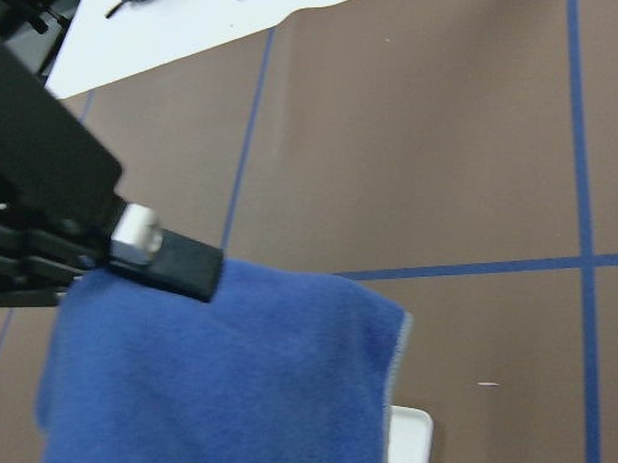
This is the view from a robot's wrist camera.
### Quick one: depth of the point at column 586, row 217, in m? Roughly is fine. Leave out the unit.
0.48

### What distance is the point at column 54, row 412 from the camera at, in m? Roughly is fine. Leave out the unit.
0.17

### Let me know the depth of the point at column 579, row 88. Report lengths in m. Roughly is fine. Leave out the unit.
0.53

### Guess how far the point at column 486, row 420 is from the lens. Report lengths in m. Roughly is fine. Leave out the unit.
0.45

